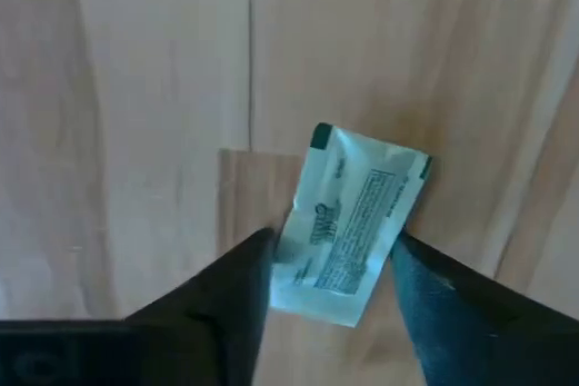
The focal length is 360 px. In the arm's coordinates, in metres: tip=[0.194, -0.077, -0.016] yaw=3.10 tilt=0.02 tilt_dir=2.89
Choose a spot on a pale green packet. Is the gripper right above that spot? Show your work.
Pale green packet: pixel (363, 174)
Spot straight below the gripper: (337, 251)
Error right in the picture ≈ 0.006 m
Error up in the picture ≈ 0.026 m
Picture right, in the arm's axes = (cos(yaw), sin(yaw)) = (cos(3.10), sin(3.10)) = (-0.999, 0.042)
Picture up, in the arm's axes = (-sin(yaw), cos(yaw)) = (-0.042, -0.999)
Move = error right × picture right + error up × picture up = 0.006 × (-0.999, 0.042) + 0.026 × (-0.042, -0.999) = (-0.007, -0.026) m
New position = tip + move = (0.194, -0.077) + (-0.007, -0.026) = (0.187, -0.103) m
Length of the move = √((-0.007)² + (-0.026)²) = 0.027 m
Lined up (within 0.02 m)? 0.027 ≥ 0.02, so no
